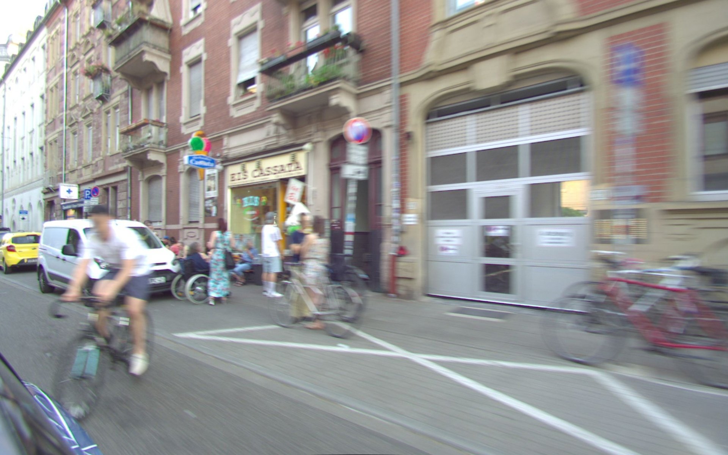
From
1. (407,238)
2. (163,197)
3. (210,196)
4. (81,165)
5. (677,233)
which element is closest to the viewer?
(677,233)

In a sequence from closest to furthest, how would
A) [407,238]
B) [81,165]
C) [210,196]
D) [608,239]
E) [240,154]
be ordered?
[608,239] < [407,238] < [240,154] < [210,196] < [81,165]

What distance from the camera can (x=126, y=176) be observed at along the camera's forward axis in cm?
1653

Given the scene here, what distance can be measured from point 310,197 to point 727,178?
7498 mm

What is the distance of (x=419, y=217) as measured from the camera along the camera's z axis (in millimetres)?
7517

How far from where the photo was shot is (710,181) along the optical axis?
5.09 metres

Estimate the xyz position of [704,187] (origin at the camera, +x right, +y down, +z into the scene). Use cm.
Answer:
(465, -50, 508)

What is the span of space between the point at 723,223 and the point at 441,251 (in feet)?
13.2

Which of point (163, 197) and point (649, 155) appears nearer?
point (649, 155)

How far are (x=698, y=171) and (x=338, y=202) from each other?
6.83 metres

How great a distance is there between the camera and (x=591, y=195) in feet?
19.2

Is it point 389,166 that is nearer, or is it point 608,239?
point 608,239

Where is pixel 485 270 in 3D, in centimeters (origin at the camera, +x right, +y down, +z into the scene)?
(233, 79, 693)

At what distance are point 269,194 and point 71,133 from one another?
57.2 ft

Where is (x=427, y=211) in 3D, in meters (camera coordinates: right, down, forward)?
(1.41, -0.29, 7.63)

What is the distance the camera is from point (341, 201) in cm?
899

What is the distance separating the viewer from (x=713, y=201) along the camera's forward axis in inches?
188

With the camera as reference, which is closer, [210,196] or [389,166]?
[389,166]

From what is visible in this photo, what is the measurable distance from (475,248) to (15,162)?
4008cm

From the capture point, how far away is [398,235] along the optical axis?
7687mm

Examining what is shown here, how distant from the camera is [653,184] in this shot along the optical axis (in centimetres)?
519

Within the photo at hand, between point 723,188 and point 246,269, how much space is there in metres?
9.34

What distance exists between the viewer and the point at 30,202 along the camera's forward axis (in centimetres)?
2827
